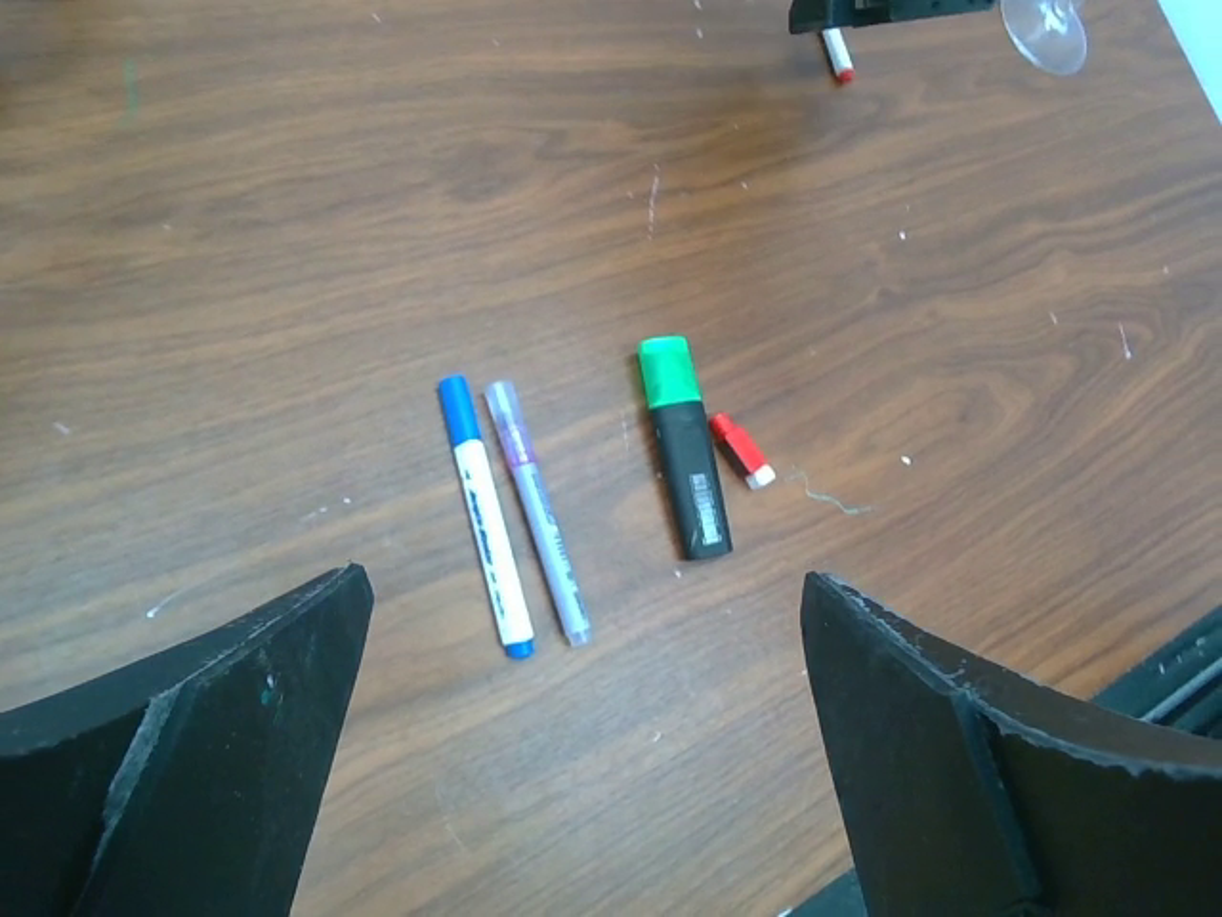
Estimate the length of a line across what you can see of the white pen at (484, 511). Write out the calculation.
True size ≈ 12.3 cm
Endpoints: (450, 376), (522, 657)
Apparent size = √((522 − 450)² + (657 − 376)²) = 290 px
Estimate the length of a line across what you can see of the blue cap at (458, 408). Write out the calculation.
True size ≈ 2.9 cm
Endpoints: (450, 376), (466, 439)
Apparent size = √((466 − 450)² + (439 − 376)²) = 65 px
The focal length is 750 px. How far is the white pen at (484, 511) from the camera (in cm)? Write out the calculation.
Distance from the camera = focal length × true size / apparent size = 750 × 12.3 / 290 = 31.8 cm
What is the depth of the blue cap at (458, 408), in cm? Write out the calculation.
Distance from the camera = focal length × true size / apparent size = 750 × 2.9 / 65 = 33.5 cm
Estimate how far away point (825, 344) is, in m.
0.41
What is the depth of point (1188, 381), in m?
0.50
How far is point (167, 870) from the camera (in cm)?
8.2
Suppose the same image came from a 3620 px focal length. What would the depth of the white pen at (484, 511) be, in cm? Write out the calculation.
Distance from the camera = focal length × true size / apparent size = 3620 × 12.3 / 290 = 153.5 cm
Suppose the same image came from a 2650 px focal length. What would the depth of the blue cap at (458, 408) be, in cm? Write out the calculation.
Distance from the camera = focal length × true size / apparent size = 2650 × 2.9 / 65 = 118.2 cm
